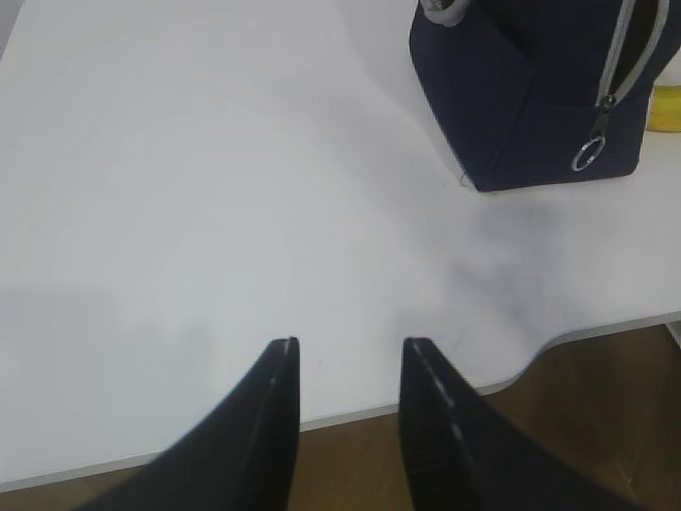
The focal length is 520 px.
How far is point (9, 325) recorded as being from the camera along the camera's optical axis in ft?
1.269

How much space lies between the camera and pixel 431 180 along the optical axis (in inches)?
18.75

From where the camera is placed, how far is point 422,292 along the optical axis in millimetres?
403

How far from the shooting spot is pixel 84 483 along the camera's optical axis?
0.331 metres

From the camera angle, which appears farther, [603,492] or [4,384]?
[4,384]

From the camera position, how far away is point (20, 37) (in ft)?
2.046

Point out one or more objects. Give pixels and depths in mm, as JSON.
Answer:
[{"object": "bag", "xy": [512, 95], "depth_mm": 387}]

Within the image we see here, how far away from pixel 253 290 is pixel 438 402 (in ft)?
1.073

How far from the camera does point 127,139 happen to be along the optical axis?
1.678 feet

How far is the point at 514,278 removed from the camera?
1.346 feet

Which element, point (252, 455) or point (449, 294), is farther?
point (449, 294)

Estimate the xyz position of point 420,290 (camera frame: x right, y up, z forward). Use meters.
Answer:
(0.062, -0.040, 0.404)

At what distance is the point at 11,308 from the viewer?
15.57 inches

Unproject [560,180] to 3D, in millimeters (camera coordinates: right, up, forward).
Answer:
(191, 50, 459)

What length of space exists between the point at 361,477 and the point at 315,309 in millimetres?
735

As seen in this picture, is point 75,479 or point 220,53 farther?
point 220,53

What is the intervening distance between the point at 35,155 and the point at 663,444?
1.227 meters

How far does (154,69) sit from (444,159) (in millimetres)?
334
